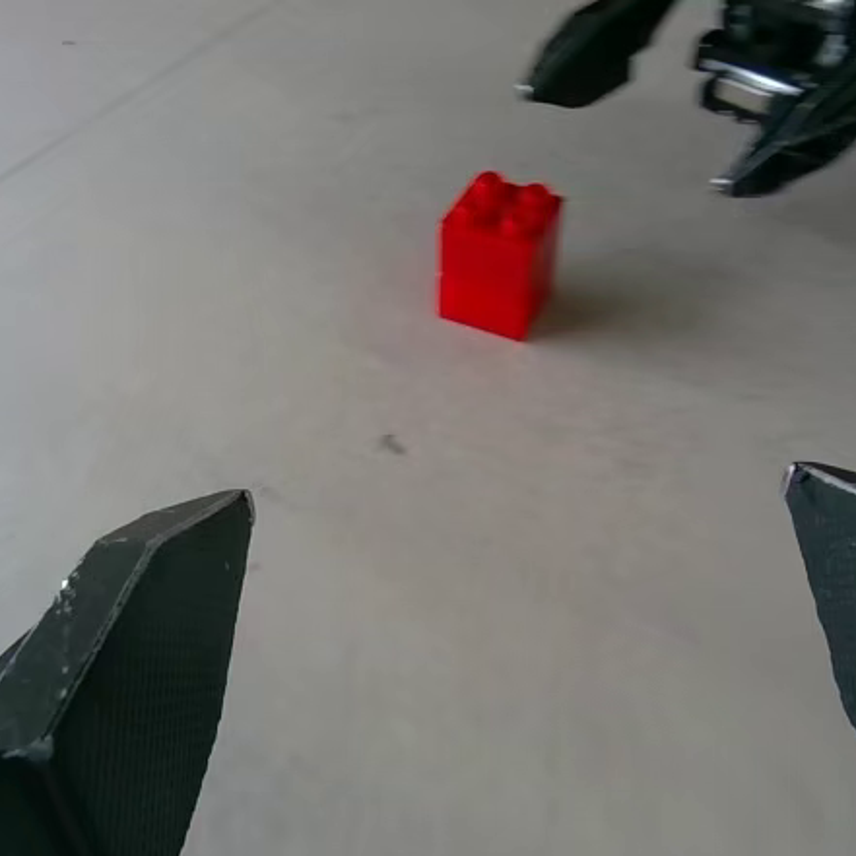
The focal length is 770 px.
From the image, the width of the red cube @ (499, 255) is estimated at 39 millimetres.
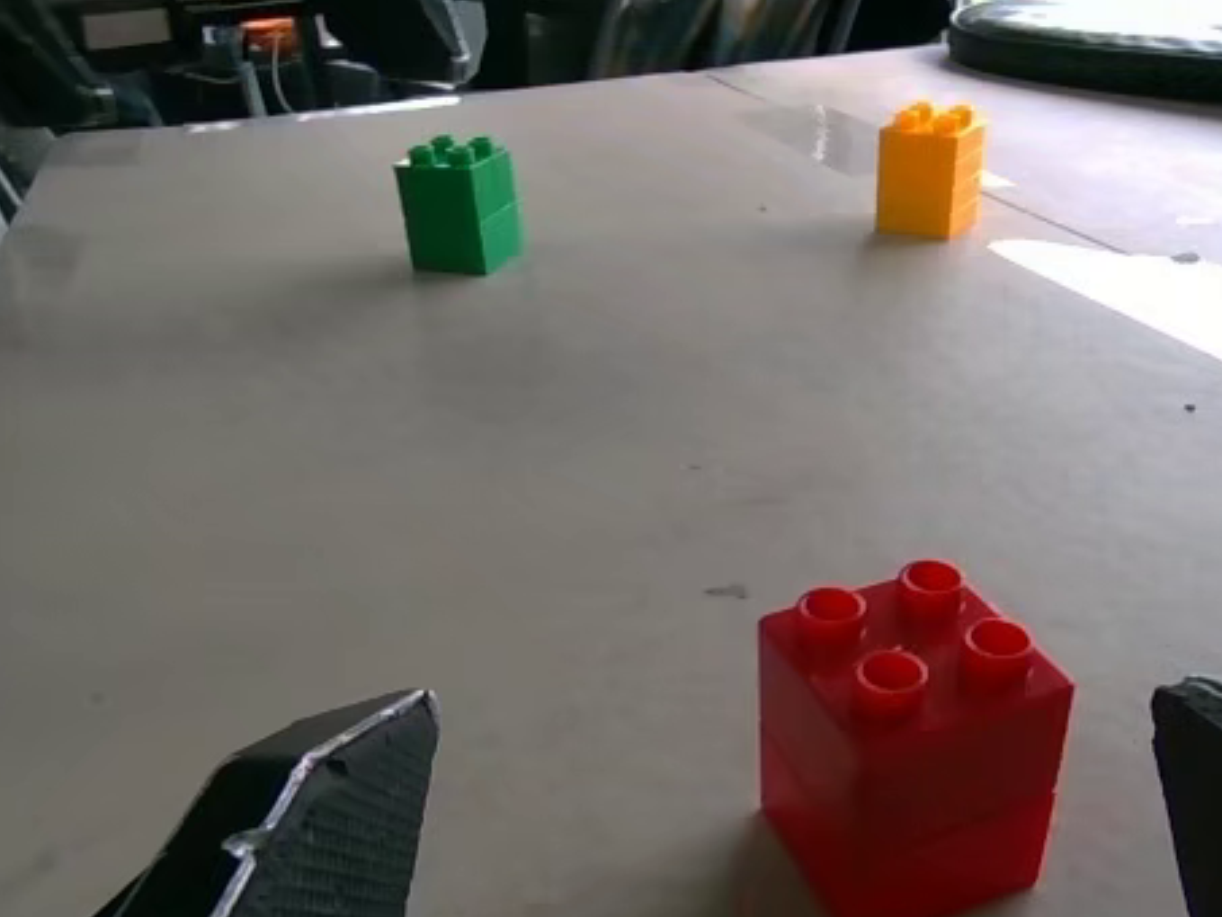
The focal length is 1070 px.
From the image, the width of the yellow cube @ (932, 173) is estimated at 38 millimetres.
